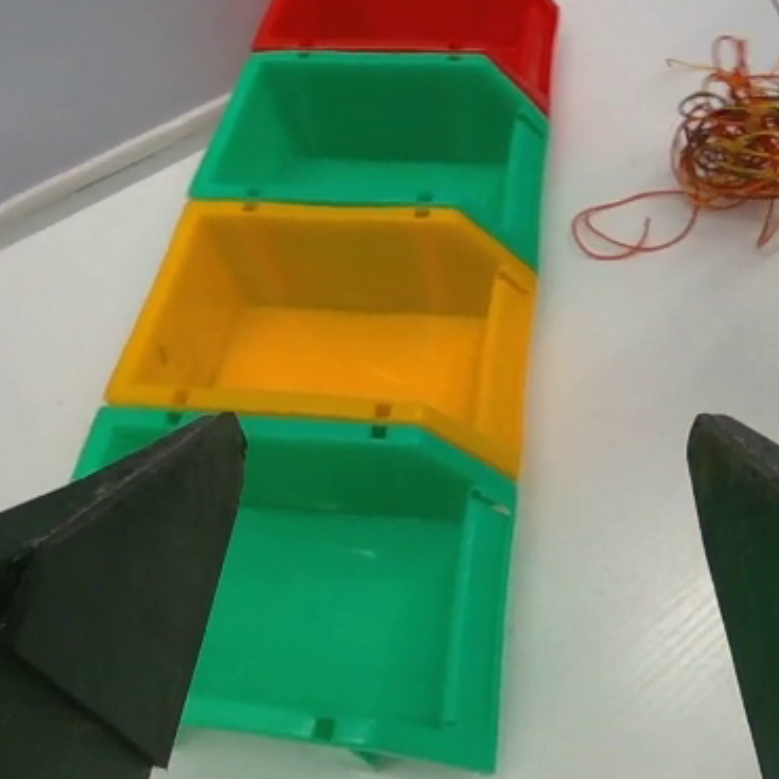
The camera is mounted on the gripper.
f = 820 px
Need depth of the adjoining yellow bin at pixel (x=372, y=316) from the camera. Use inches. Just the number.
18.2
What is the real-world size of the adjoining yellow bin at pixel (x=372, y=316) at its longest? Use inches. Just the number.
7.1
